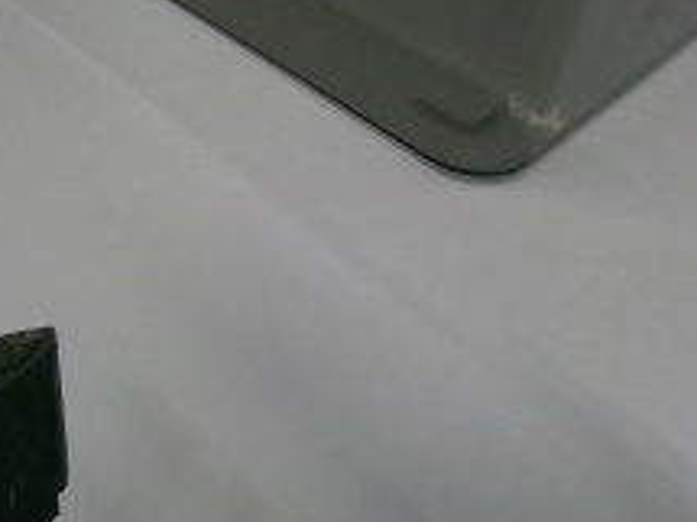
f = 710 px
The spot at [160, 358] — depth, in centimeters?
Close to 14.7 centimeters.
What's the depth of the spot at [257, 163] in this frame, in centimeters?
It's roughly 19.2 centimeters from the lens.
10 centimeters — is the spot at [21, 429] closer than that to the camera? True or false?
True
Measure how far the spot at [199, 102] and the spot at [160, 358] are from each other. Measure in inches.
About 3.6 inches.
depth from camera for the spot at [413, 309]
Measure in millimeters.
The depth is 163 millimeters.
